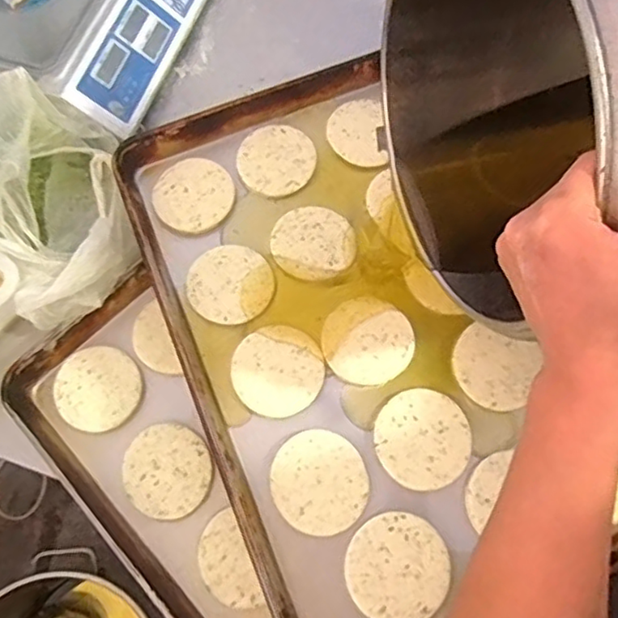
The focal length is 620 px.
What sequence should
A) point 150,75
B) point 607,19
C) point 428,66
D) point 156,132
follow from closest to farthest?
point 607,19 → point 428,66 → point 156,132 → point 150,75

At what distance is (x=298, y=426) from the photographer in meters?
0.65

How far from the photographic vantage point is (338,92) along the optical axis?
75.0cm

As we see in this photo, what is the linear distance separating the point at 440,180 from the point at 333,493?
32.5 centimetres

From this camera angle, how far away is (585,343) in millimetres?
334

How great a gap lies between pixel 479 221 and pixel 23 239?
0.50 metres

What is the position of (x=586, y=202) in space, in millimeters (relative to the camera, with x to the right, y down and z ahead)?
(144, -55, 323)

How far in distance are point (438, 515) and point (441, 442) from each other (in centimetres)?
15.5

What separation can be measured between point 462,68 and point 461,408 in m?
0.34

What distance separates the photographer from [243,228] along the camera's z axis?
2.337 ft

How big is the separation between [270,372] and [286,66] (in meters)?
0.45

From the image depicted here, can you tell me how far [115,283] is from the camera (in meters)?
0.69

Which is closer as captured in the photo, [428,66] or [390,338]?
[428,66]

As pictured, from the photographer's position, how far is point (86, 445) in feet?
2.27

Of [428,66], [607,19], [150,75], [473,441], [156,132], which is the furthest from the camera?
[150,75]

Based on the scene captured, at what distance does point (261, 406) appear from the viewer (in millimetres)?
645

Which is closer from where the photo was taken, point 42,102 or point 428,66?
point 428,66

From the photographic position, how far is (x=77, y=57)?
29.18 inches

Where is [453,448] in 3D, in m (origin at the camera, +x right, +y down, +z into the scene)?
(0.143, 0.136, 0.633)

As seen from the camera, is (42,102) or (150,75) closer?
(42,102)

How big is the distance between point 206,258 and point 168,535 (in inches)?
11.60

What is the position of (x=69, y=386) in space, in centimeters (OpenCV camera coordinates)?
(-26.6, 8.5, 68.8)

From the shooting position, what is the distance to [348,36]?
0.85 meters
